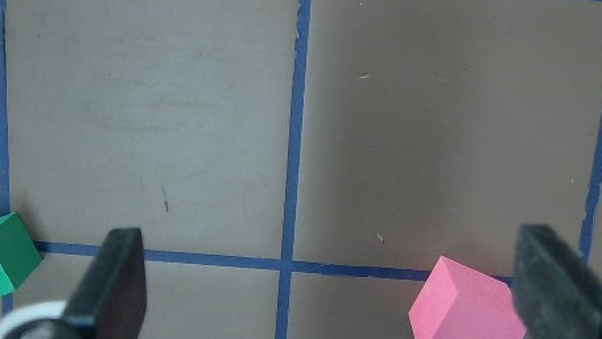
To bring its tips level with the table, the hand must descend 324 mm.
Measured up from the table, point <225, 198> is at 0 mm.
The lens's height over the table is 473 mm.
